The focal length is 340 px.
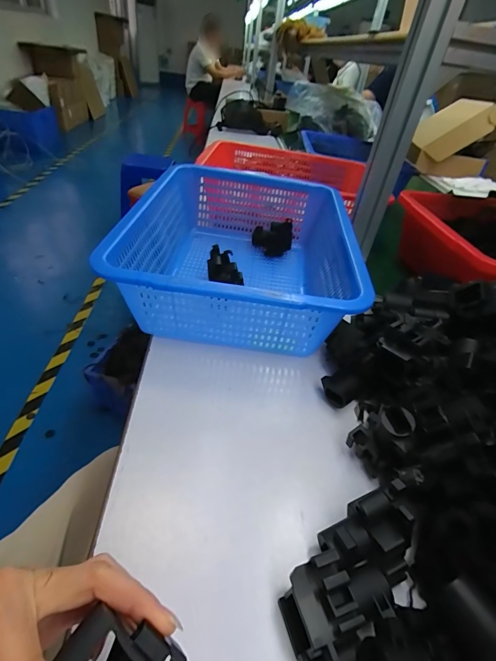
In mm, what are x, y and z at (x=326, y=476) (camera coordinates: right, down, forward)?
(74, 139, 327)

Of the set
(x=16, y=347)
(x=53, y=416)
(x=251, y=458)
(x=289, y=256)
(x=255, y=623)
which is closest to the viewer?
(x=255, y=623)

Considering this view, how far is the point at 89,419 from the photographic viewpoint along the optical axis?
1.13 m

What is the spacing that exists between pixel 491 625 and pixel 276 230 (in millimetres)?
559

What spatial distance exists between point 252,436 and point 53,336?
145.4 cm

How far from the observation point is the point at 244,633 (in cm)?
23.3

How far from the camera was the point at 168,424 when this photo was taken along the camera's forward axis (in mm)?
356

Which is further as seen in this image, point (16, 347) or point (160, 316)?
point (16, 347)

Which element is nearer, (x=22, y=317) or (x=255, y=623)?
(x=255, y=623)

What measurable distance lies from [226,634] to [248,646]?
1.6cm

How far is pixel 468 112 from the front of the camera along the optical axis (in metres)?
1.53

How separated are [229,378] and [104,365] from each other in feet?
2.83

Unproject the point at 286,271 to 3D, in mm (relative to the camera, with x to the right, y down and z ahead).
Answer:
(66, -102, 595)

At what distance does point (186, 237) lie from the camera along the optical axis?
2.084 feet

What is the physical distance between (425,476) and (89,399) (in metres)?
1.13

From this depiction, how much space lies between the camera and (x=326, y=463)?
13.26 inches

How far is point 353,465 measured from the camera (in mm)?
339

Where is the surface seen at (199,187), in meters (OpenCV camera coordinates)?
(-0.092, -0.268, 0.644)

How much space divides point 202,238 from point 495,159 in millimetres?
1350

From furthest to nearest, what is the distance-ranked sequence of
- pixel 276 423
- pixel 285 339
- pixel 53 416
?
pixel 53 416, pixel 285 339, pixel 276 423

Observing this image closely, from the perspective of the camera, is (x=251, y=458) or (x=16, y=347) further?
(x=16, y=347)

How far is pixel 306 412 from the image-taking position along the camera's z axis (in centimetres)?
38.3

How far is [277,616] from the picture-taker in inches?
9.55
